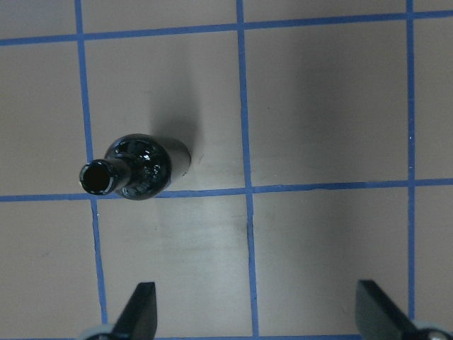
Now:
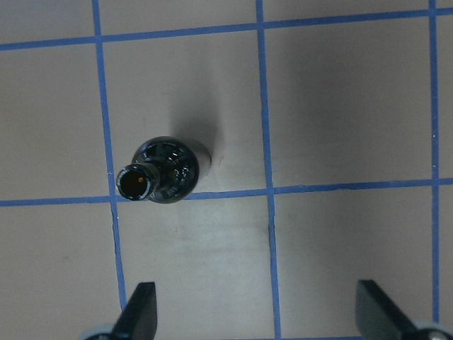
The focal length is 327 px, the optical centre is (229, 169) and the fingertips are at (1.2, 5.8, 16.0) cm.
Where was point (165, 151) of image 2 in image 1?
[138, 148]
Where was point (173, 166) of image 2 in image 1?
[143, 163]
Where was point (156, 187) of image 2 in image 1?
[127, 183]
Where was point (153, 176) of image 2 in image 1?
[117, 172]
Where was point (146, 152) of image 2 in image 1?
[118, 148]
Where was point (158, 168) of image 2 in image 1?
[129, 165]
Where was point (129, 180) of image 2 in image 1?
[92, 175]
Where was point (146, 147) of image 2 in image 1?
[119, 144]
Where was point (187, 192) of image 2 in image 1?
[160, 189]
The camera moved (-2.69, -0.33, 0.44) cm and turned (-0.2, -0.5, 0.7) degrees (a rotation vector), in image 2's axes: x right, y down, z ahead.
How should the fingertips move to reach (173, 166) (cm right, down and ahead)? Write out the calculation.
In image 1: (143, 163)
Lens distortion: small
Corrected for the turn = (143, 163) rotated by (0.2, 0.5, -0.7) degrees = (146, 163)
Disparity in x = 146 - 173 = -27 px
Pixels from centre = 146 - 229 = -83 px
Depth = (focal length * move right - pixels from centre * move ahead) / disparity = (327 * (-2.69) - (-83) * 0.44) / (-27) = (-879.63 - (-36.52)) / (-27) = -843.11 / (-27) = 31.2 cm
Right of the camera = (x - centre x) * depth / focal length = (173 - 229) * 31.2 / 327 = -5.3 cm
Down from the camera = (y - centre y) * depth / focal length = (166 - 169) * 31.2 / 327 = -0.3 cm
Offset = (right, down, depth) - fingertips = (-5.3, -0.3, 31.2) - (1.2, 5.8, 16.0) = (-6.5, -6.1, 15.2) cm
Between the fingers? no
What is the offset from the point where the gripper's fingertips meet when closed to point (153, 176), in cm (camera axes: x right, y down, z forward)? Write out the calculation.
In image 1: (117, 172)
Lens distortion: small
Corrected for the turn = (117, 172) rotated by (0.2, 0.5, -0.7) degrees = (120, 172)
Disparity in x = 120 - 153 = -33 px
Pixels from centre = 120 - 229 = -109 px
Depth = (focal length * move right - pixels from centre * move ahead) / disparity = (327 * (-2.69) - (-109) * 0.44) / (-33) = (-879.63 - (-47.96)) / (-33) = -831.67 / (-33) = 25.2 cm
Right of the camera = (x - centre x) * depth / focal length = (153 - 229) * 25.2 / 327 = -5.9 cm
Down from the camera = (y - centre y) * depth / focal length = (176 - 169) * 25.2 / 327 = 0.5 cm
Offset = (right, down, depth) - fingertips = (-5.9, 0.5, 25.2) - (1.2, 5.8, 16.0) = (-7.1, -5.3, 9.2) cm
Between the fingers? no
